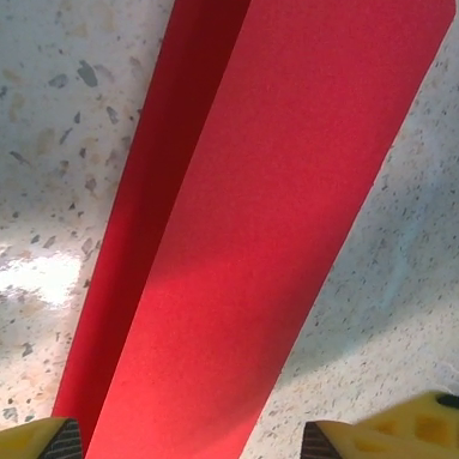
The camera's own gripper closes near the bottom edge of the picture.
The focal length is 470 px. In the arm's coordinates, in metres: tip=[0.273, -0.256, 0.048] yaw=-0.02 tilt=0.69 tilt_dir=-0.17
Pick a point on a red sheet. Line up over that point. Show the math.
Red sheet: pixel (284, 86)
Spot straight below the gripper: (114, 361)
Gap right in the image ≈ 0.053 m
Gap up in the image ≈ 0.056 m
Image right, in the arm's axes = (cos(yaw), sin(yaw)) = (cos(-0.02), sin(-0.02)) = (1.000, -0.020)
Image up, in the arm's axes = (-sin(yaw), cos(yaw)) = (0.020, 1.000)
Move = gap right × image right + gap up × image up = 0.053 × (1.000, -0.020) + 0.056 × (0.020, 1.000) = (0.054, 0.055) m
Target = tip + move = (0.273, -0.256) + (0.054, 0.055) = (0.327, -0.201) m
Distance to move = √(0.054² + 0.055²) = 0.077 m
Lined up before moving (within 0.02 m)? 0.077 ≥ 0.02, so no
